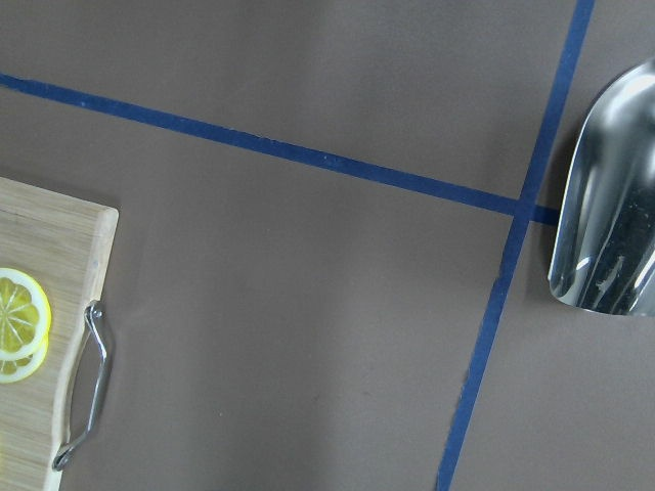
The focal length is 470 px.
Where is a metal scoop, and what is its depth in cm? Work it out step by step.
Location: (601, 271)
Endpoints: (601, 92), (601, 312)
Size in pixels = 312 − 92 = 220 px
Actual size ≈ 12.6 cm
Distance = focal length × actual size ÷ size in pixels = 470 × 12.6 ÷ 220 = 26.9 cm
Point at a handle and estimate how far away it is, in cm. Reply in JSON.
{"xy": [94, 312], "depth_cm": 30.7}
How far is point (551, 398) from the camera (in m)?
0.299
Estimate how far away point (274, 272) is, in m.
0.307
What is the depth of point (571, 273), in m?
0.280
